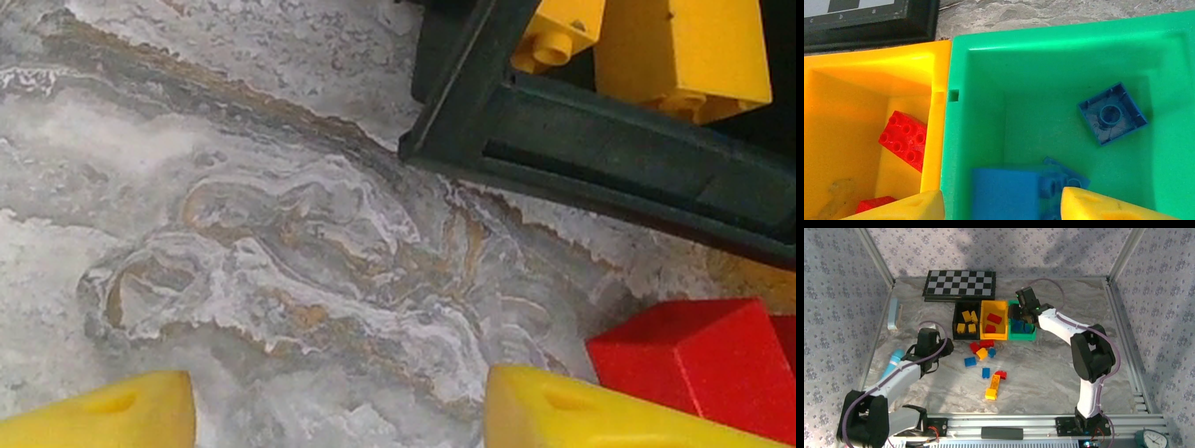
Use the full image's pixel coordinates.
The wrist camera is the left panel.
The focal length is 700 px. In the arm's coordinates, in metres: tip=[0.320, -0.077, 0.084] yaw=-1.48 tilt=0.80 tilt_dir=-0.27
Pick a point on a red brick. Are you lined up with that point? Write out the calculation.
Red brick: pixel (708, 365)
Going straight down, the gripper lands at: (230, 382)
Error right in the image ≈ 0.107 m
Error up in the image ≈ 0.003 m
Image right, in the arm's axes = (cos(yaw), sin(yaw)) = (cos(-1.48), sin(-1.48)) = (0.091, -0.996)
Image up, in the arm's axes = (-sin(yaw), cos(yaw)) = (0.996, 0.091)
Move = error right × image right + error up × image up = 0.107 × (0.091, -0.996) + 0.003 × (0.996, 0.091) = (0.013, -0.106) m
Target = tip + move = (0.320, -0.077) + (0.013, -0.106) = (0.333, -0.183) m
Distance to move = √(0.013² + (-0.106)²) = 0.107 m
Lined up (within 0.02 m)? 0.107 ≥ 0.02, so no
